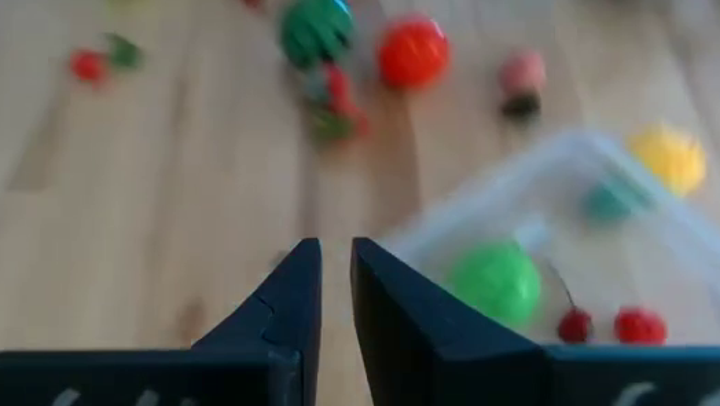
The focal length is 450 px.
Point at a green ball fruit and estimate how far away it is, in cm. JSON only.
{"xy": [319, 21], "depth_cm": 32.2}
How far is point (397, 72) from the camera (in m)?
0.338
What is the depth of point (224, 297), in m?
0.288
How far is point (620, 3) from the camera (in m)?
0.398
